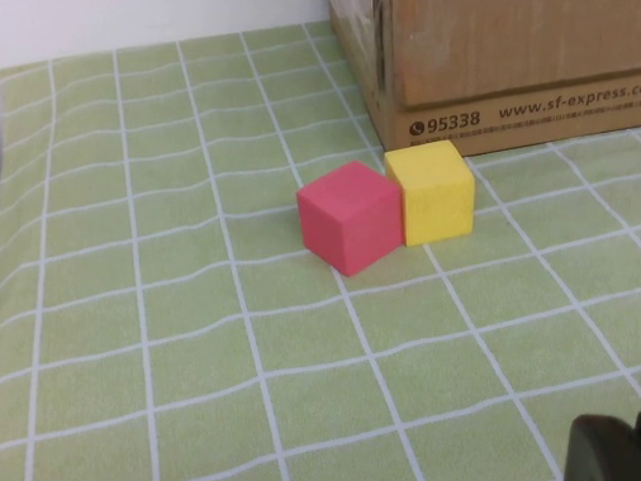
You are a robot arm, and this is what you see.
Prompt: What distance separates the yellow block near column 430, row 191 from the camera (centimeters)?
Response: 38.8

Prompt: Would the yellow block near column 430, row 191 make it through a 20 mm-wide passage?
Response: No

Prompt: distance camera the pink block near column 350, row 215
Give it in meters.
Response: 0.373

